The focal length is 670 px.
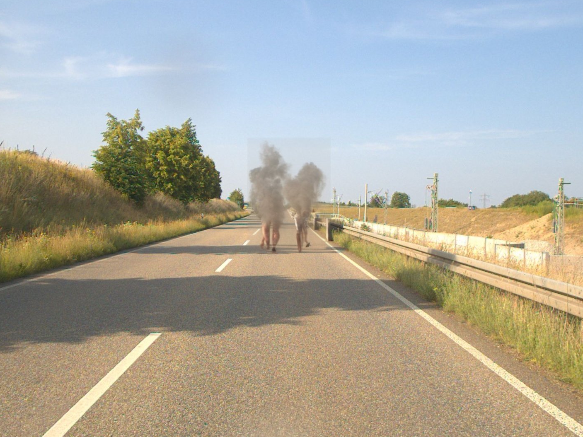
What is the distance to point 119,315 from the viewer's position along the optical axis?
945cm

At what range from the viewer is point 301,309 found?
34.0 ft

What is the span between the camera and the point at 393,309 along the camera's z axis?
413 inches

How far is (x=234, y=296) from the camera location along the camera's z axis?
11.7 metres

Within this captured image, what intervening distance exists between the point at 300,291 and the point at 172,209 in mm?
48907

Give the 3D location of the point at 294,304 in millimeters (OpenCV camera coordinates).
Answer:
(49, 1316, 10780)

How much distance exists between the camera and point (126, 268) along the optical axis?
16.9 metres

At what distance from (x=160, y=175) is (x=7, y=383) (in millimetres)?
55913

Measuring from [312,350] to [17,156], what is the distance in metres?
30.2

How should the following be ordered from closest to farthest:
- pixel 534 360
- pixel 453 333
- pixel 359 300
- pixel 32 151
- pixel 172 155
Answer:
1. pixel 534 360
2. pixel 453 333
3. pixel 359 300
4. pixel 32 151
5. pixel 172 155

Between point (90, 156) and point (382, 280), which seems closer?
point (382, 280)

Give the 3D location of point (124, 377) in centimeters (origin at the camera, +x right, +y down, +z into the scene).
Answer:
(-150, 136, 604)

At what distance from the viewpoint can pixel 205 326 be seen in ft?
28.6

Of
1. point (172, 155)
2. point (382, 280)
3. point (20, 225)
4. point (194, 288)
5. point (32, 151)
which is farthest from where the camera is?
point (172, 155)

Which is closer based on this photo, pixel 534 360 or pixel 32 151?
pixel 534 360

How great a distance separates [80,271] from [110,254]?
5.99 metres

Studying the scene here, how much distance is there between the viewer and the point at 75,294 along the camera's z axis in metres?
11.7

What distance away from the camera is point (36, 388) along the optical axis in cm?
567

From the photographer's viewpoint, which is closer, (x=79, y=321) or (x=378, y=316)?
(x=79, y=321)

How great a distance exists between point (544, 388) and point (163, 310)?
5.87m

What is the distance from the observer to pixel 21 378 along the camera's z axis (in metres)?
5.97

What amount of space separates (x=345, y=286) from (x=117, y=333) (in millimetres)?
6521

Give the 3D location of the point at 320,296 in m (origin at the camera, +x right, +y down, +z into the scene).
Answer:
(0.50, 1.31, 11.76)
